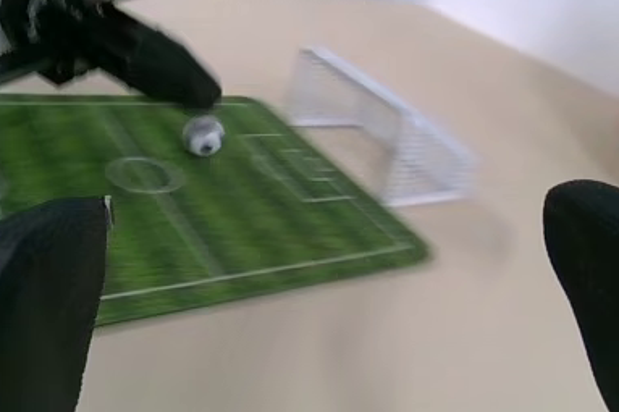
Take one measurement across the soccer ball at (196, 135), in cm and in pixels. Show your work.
Physical size ~ 2.4 cm
Edge pixels: (181, 135), (223, 135)
Size in the image = 223 - 181 = 42 px
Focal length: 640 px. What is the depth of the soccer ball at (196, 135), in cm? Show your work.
Depth = focal length * physical size / size in the image = 640 * 2.4 / 42 = 36.6 cm
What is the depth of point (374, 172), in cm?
40.0
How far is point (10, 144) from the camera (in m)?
0.319
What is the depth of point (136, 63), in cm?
30.9
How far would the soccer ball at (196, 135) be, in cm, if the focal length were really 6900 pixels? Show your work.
Depth = focal length * physical size / size in the image = 6900 * 2.4 / 42 = 394.3 cm
